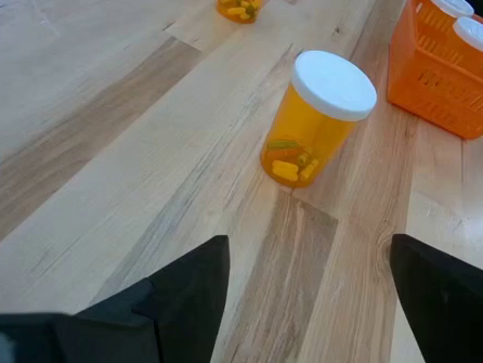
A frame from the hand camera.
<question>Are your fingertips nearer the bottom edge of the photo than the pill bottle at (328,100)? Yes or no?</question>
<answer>Yes</answer>
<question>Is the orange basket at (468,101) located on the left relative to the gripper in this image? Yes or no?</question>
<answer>No</answer>
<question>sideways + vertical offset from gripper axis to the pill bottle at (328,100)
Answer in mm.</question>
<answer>11 right; 39 up</answer>
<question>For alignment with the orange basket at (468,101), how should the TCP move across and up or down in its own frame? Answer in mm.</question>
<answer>139 right; 27 up</answer>
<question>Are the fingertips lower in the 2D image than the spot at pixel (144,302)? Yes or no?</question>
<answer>No</answer>
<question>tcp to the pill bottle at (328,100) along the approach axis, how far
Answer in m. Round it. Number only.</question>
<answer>0.07</answer>
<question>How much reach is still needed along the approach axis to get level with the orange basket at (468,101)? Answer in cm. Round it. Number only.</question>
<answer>19</answer>
